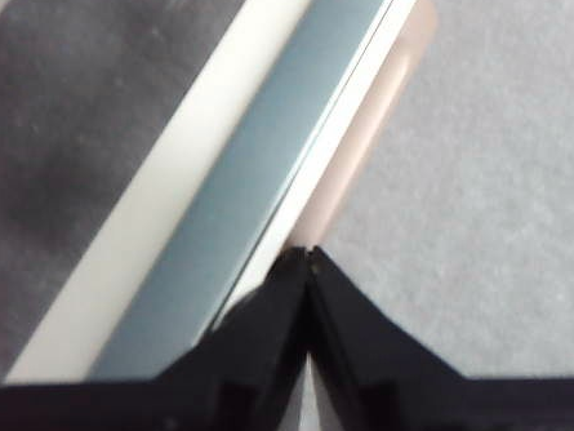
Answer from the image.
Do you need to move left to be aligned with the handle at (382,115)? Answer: no
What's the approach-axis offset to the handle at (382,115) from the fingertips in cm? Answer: approximately 3.5 centimeters
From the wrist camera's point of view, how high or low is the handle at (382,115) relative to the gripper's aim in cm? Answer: up 2.7 centimeters
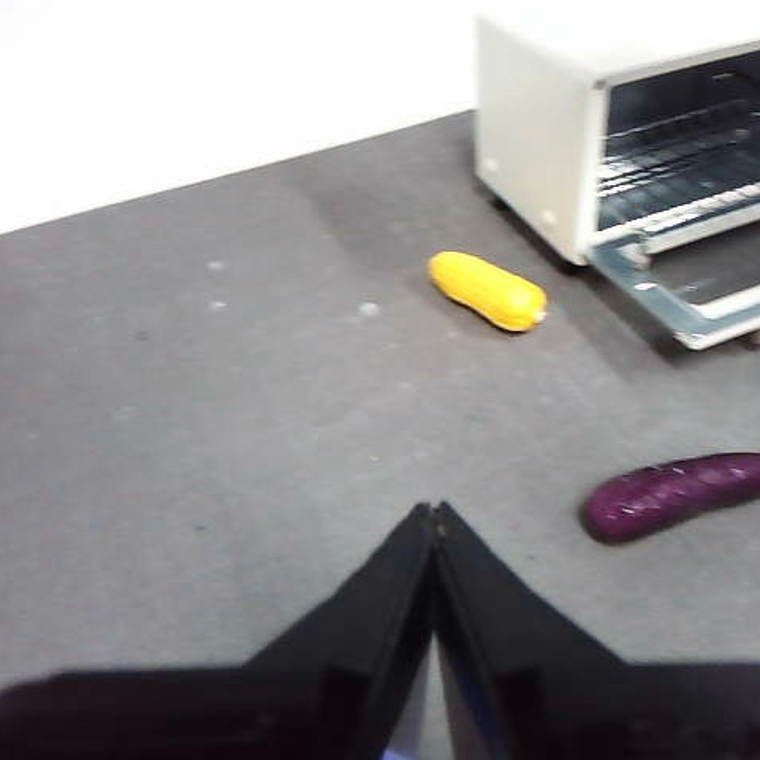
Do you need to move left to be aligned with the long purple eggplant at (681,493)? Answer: no
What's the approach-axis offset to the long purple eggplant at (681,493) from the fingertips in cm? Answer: approximately 30.4 centimeters
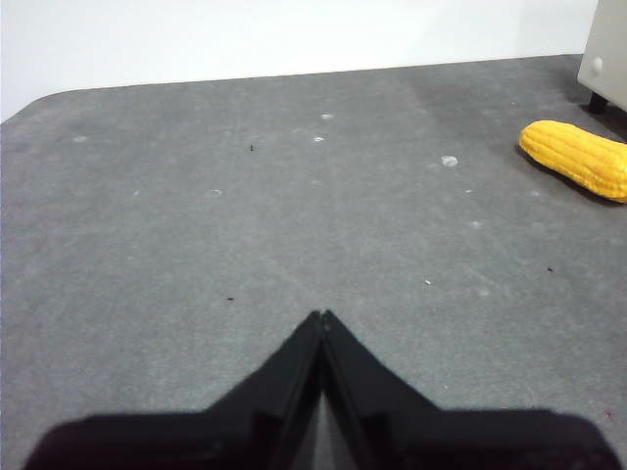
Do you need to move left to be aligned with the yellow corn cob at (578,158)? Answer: no
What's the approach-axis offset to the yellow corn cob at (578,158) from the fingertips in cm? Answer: approximately 26.8 centimeters
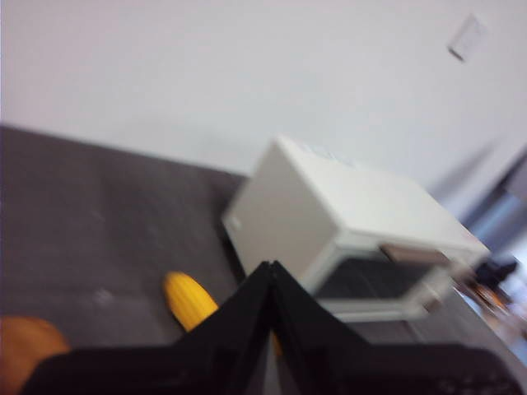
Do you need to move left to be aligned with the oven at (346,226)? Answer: no
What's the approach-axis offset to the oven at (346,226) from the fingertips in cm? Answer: approximately 27.5 centimeters
